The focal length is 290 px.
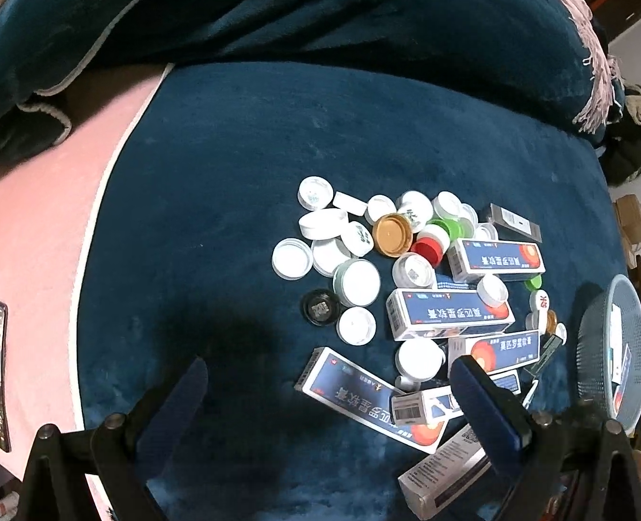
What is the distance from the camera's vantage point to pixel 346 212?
0.808 ft

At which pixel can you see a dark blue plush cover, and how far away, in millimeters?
(218, 186), 252 millimeters

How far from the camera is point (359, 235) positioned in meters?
0.25

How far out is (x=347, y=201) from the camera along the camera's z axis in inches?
10.09

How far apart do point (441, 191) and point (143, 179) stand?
31.7cm

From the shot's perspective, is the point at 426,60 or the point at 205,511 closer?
the point at 205,511

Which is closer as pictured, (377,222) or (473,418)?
(473,418)

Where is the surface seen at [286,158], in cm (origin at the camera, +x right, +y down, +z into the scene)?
(-3.4, -10.2, 27.8)

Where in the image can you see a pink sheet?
(33, 205)

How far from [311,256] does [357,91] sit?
9.54 inches

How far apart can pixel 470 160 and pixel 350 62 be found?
21.3cm

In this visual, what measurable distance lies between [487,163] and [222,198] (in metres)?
0.35

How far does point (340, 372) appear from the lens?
0.20 m

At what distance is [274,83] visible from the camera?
308mm

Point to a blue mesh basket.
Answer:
(600, 338)

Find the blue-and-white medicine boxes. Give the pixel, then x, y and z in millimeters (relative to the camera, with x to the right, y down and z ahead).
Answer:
[447, 314], at (106, 45, 227)

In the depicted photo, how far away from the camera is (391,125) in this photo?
0.33 metres

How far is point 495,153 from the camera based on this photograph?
0.37 m

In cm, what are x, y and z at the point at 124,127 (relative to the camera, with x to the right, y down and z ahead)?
(-21.4, -14.7, 24.3)

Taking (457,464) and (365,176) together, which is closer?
(457,464)

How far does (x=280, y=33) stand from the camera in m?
0.28
